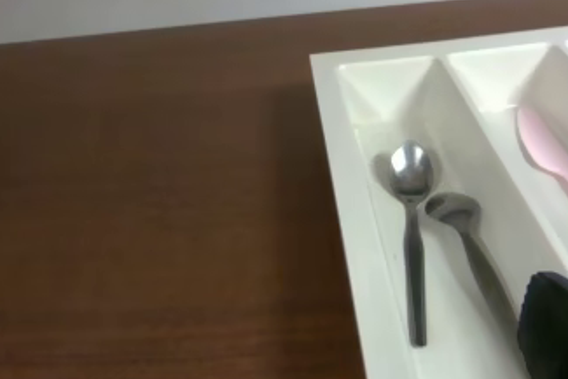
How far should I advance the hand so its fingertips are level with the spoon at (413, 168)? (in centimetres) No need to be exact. 23 centimeters
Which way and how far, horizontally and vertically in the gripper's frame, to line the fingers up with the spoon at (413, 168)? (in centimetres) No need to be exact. right by 10 centimeters / down by 12 centimeters
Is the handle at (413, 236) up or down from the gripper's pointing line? down
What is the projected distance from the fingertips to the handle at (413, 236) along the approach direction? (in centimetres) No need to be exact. 19 centimeters
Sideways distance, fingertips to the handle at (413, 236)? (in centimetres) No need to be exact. right by 9 centimeters
